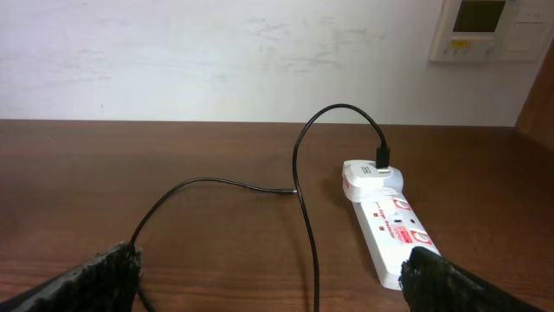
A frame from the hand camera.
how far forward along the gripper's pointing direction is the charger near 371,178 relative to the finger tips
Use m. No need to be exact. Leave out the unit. 0.23
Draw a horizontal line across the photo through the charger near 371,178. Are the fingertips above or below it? below
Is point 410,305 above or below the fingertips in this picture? below
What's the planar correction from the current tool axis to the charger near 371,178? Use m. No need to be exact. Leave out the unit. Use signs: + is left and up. (-0.12, -0.10)
